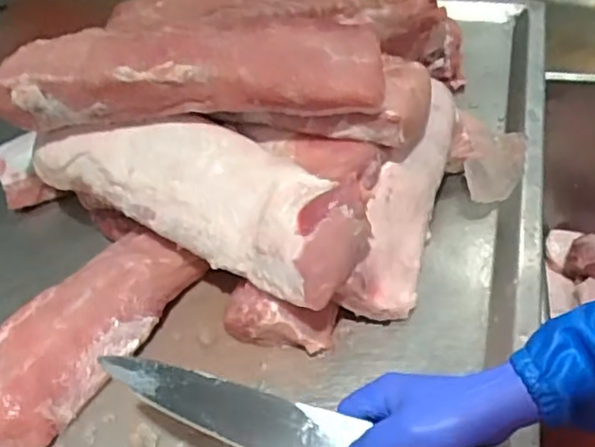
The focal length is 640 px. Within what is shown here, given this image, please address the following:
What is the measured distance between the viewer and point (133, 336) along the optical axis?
0.670 metres

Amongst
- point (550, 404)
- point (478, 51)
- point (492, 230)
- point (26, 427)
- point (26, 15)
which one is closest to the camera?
point (550, 404)

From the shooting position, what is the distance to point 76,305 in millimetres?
671

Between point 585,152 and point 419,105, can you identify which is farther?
point 585,152

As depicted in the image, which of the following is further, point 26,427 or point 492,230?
point 492,230

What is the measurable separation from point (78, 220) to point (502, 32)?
0.748m

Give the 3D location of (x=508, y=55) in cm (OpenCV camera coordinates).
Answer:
(34.9, -27.8, 104.5)

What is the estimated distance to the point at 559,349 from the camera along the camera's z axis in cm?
42.8

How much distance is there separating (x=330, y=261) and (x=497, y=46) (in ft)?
2.059

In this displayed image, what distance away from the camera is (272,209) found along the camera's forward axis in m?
0.627

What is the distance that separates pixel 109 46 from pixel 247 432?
438mm

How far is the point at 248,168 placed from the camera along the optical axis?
0.668 meters

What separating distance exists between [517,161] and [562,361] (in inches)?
16.79

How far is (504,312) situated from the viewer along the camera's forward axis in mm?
662

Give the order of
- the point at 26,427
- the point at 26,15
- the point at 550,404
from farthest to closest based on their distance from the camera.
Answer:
the point at 26,15 > the point at 26,427 > the point at 550,404

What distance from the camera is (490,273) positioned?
723 millimetres

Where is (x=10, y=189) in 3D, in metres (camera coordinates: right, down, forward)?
(-0.369, -0.043, 0.831)

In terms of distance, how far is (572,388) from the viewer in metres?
0.424

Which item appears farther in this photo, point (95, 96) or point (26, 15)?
point (26, 15)

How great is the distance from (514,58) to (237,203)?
616mm

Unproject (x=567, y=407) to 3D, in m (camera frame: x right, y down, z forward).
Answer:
(0.182, 0.124, 0.424)

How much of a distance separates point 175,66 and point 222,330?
0.283 m

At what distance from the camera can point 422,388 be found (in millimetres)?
457
